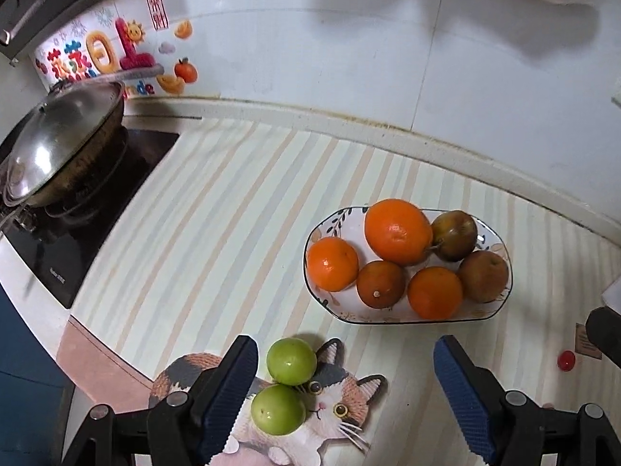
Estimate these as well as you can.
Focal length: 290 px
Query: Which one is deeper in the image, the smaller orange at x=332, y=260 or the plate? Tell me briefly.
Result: The plate is deeper.
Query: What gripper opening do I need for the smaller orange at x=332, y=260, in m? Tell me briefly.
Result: 0.058 m wide.
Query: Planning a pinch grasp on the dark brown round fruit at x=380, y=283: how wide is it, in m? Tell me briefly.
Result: About 0.054 m.
